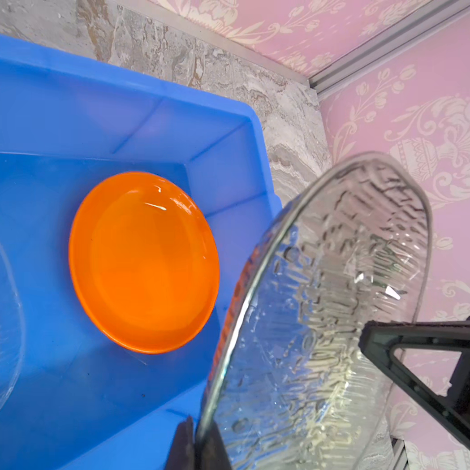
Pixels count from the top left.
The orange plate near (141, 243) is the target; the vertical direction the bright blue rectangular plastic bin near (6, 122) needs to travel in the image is down.
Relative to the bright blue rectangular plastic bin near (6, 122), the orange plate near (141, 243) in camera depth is farther.
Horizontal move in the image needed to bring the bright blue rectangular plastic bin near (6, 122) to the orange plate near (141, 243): right.
